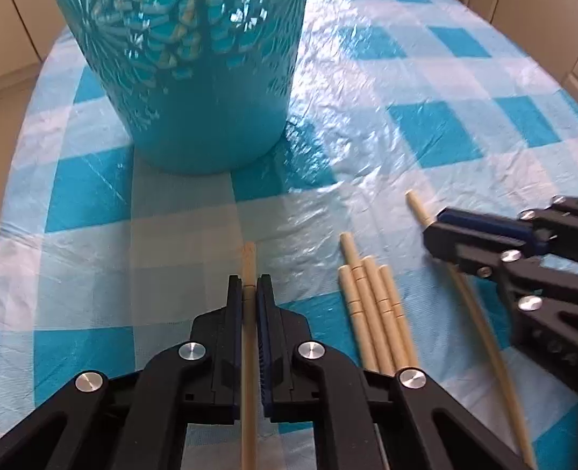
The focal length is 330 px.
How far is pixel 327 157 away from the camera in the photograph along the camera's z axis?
0.18m

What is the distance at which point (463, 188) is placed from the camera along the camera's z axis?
0.18 meters

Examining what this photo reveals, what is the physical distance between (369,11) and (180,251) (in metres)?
0.30

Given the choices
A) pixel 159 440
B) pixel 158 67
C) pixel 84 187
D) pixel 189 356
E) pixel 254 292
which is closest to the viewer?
pixel 159 440

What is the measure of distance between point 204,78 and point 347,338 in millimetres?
122

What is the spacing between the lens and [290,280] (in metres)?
0.15

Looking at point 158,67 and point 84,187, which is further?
point 84,187

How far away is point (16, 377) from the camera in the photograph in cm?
11.0

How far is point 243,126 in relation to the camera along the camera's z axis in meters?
0.15

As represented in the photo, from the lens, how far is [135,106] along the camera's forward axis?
0.415ft

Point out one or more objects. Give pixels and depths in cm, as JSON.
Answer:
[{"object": "basket", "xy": [187, 30], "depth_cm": 9.2}]

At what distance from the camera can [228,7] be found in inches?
3.52

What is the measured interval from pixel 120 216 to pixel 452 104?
9.46 inches

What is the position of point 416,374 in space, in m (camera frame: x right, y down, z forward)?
(0.032, 0.034, 0.071)

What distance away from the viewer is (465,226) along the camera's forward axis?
0.14m

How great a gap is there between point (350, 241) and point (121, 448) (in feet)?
0.43

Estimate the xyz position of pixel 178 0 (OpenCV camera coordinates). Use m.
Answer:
(-0.032, -0.073, 0.080)

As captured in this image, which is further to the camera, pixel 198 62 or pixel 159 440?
pixel 198 62
